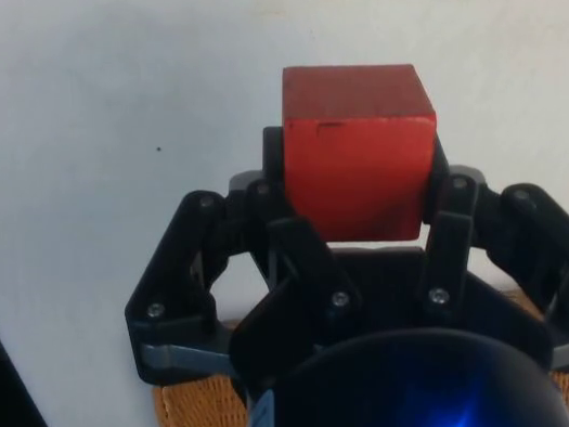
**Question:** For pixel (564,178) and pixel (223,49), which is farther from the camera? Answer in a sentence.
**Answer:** Comparing pixel (564,178) with pixel (223,49), the object at greater depth is pixel (564,178).

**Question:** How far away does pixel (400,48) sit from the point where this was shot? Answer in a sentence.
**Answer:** The estimated depth of pixel (400,48) from the camera is 15.9 inches.

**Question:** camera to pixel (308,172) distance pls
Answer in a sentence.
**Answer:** From the lens, pixel (308,172) is about 7.3 inches away.

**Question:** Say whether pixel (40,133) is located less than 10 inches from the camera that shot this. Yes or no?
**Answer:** No

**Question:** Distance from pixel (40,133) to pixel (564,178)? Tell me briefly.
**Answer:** Straight-line distance, pixel (564,178) to pixel (40,133): 13.9 inches.

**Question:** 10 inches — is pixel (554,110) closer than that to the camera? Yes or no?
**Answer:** No

